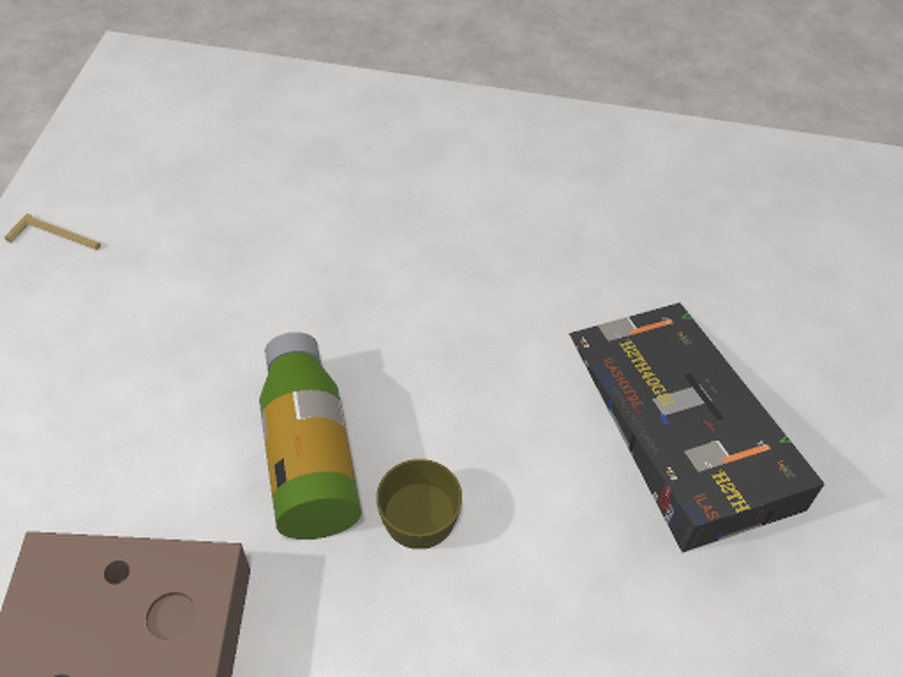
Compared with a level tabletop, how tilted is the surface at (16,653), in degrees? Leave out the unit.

0

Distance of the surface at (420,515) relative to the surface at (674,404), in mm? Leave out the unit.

155

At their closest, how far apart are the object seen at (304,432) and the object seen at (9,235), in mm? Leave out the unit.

152

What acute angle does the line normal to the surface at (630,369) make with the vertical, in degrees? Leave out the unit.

12

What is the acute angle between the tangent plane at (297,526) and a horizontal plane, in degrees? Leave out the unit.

90

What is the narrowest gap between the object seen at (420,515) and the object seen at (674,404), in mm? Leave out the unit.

101

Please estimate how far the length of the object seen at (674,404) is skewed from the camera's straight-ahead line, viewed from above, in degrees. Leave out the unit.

21

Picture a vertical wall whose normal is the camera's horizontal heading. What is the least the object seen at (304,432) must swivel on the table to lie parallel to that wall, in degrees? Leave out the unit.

77

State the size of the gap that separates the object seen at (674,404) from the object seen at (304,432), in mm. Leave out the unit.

146

